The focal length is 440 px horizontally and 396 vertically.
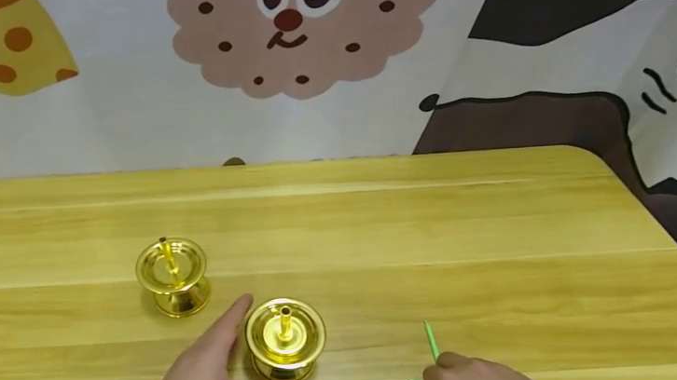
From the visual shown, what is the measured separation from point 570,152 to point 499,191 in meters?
0.140

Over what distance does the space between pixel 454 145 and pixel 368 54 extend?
9.67 inches

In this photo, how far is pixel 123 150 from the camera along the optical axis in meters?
0.562

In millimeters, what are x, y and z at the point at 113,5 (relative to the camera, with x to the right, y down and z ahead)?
(-213, -197, 385)

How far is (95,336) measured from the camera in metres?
0.428

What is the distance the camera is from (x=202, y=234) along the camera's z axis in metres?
0.542

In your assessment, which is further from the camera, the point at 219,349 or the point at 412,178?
the point at 412,178

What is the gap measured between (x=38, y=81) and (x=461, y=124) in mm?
560

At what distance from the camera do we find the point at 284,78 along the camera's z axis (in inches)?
20.40

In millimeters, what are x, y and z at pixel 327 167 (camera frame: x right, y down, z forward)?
(-18, -36, 650)

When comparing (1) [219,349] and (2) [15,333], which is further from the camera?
(2) [15,333]

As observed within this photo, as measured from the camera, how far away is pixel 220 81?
0.497 meters

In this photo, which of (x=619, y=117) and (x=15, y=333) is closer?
(x=15, y=333)

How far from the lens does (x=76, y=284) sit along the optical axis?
0.471 metres

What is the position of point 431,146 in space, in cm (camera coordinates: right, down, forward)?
(13.2, -7.1, 68.7)

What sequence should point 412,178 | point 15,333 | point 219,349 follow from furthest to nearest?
point 412,178 > point 15,333 > point 219,349

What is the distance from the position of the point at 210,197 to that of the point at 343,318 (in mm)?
249

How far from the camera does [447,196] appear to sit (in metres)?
0.643

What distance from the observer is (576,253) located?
24.21 inches

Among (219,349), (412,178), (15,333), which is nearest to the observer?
(219,349)

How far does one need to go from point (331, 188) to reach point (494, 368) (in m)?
0.315

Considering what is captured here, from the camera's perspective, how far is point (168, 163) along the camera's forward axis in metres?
0.605

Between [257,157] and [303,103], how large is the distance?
12.3 centimetres
